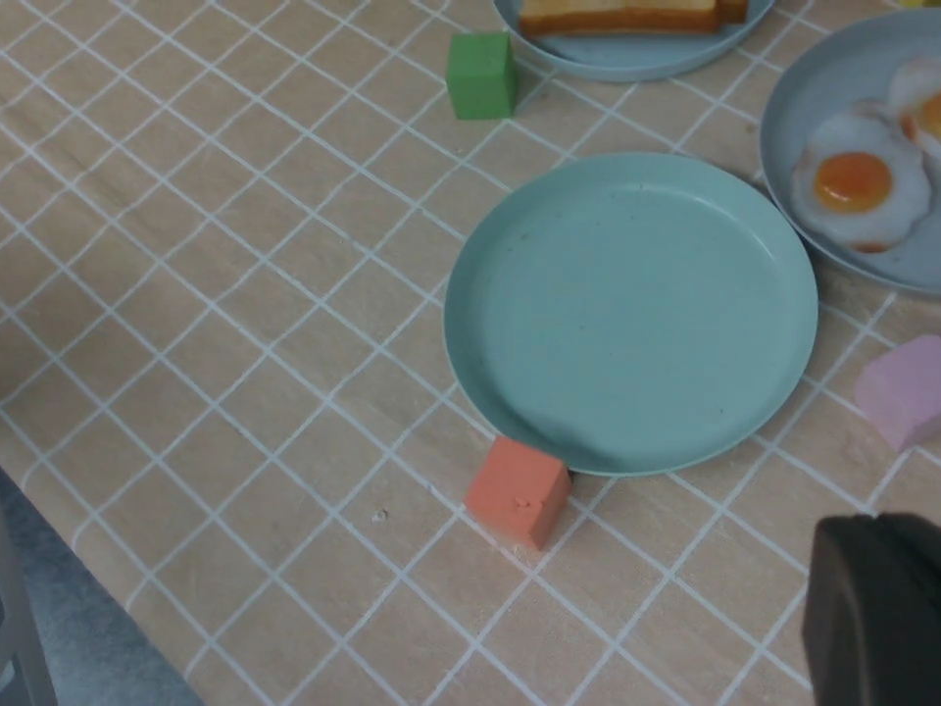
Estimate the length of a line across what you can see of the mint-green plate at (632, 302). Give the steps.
Physical span: about 18.7 cm
Opposite edges: (472, 233), (791, 390)
Apparent span = sqrt((791 - 472)^2 + (390 - 233)^2) = 356 px
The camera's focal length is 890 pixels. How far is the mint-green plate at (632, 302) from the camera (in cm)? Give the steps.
Depth = focal length * physical span / apparent span = 890 * 18.7 / 356 = 46.8 cm
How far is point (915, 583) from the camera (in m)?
0.09
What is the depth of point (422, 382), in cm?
46.6
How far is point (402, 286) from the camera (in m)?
0.50
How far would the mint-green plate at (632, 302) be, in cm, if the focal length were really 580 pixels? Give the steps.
Depth = focal length * physical span / apparent span = 580 * 18.7 / 356 = 30.5 cm
